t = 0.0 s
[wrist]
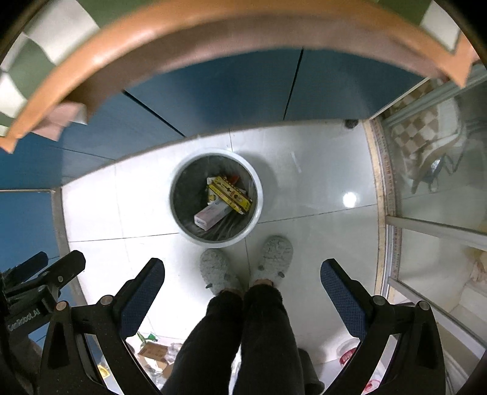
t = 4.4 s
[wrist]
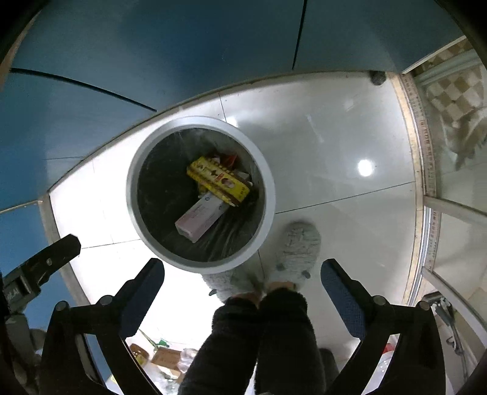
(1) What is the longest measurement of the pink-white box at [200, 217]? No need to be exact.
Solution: Looks like 11cm.
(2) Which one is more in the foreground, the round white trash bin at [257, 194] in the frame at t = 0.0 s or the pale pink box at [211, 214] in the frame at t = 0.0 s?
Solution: The round white trash bin is closest.
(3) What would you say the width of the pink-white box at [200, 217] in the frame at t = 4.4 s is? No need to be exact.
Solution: Approximately 6cm.
